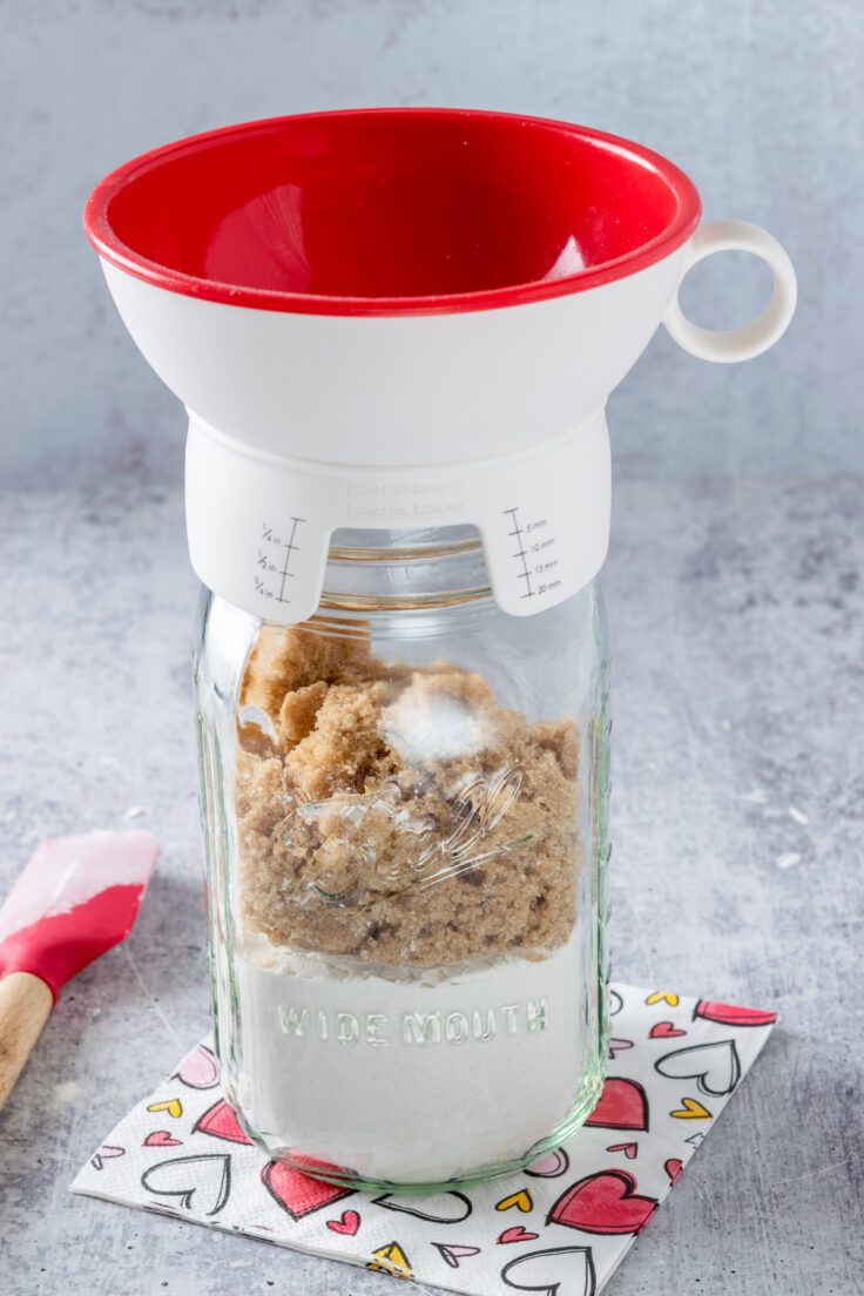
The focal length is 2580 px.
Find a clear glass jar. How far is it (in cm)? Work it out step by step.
Position in the image: (407, 864)
Opposite edges: (402, 533), (412, 1186)
Apparent size = sqrt((412 - 402)^2 + (1186 - 533)^2) = 653 px
Real size ≈ 15.8 cm
Depth = focal length * real size / apparent size = 2580 * 15.8 / 653 = 62.4 cm
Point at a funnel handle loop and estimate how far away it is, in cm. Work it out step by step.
Position in the image: (756, 326)
Opposite edges: (722, 363), (751, 225)
Apparent size = sqrt((751 - 722)^2 + (363 - 225)^2) = 141 px
Real size ≈ 3.2 cm
Depth = focal length * real size / apparent size = 2580 * 3.2 / 141 = 58.6 cm
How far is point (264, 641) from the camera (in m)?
0.628
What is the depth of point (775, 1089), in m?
0.698
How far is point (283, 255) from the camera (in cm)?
64.7
